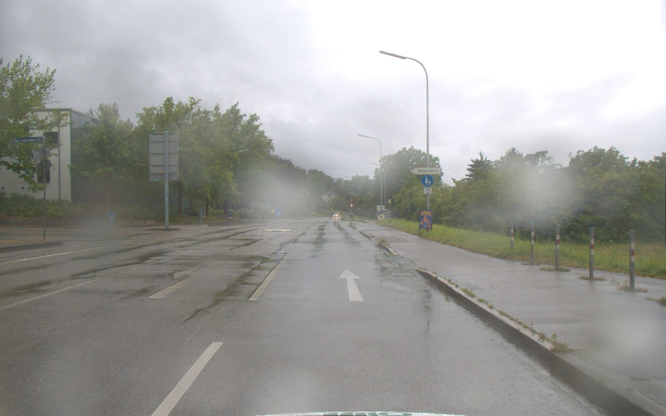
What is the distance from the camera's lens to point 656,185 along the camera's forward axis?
52558 mm

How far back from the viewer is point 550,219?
173 feet

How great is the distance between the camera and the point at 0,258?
15542mm

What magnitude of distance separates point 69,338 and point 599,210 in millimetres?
55383

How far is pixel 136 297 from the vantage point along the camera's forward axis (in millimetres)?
9308

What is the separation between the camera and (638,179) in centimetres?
5377

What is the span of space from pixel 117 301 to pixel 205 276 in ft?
10.8

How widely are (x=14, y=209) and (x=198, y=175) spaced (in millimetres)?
16049

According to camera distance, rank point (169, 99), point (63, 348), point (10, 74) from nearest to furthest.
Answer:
point (63, 348) < point (10, 74) < point (169, 99)

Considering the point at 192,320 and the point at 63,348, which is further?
the point at 192,320

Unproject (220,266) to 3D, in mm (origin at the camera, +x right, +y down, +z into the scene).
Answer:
(-3057, 1518, 14515)

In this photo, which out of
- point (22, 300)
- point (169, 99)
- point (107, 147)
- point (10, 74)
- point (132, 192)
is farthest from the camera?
point (132, 192)

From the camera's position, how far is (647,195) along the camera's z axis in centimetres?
5146

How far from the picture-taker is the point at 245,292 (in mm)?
10096

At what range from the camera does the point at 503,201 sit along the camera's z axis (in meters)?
53.2

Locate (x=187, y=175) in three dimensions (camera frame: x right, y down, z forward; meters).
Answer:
(-14.65, -2.67, 54.17)

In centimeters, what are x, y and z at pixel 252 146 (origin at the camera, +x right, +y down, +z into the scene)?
(-1193, -778, 7801)

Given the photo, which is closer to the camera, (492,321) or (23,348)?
(23,348)

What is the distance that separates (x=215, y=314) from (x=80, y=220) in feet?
140

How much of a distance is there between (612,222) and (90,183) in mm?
47594

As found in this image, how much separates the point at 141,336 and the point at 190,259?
10366 mm

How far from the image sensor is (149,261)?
15.3 metres

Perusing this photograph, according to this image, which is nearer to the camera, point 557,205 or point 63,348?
point 63,348
